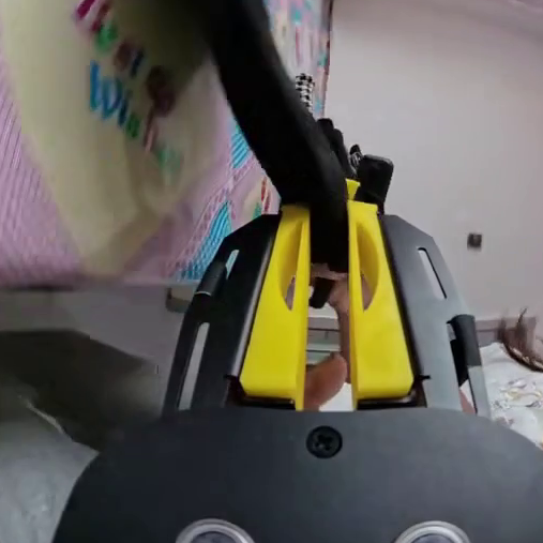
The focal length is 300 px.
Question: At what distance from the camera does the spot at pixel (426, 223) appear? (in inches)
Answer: 54.0

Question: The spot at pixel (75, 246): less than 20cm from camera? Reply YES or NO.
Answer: YES

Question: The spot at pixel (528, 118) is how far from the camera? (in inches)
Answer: 47.4

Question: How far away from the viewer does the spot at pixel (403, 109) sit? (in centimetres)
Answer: 137.6

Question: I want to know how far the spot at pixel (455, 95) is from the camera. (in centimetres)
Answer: 130.3

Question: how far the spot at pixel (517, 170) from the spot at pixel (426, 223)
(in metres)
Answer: 0.674

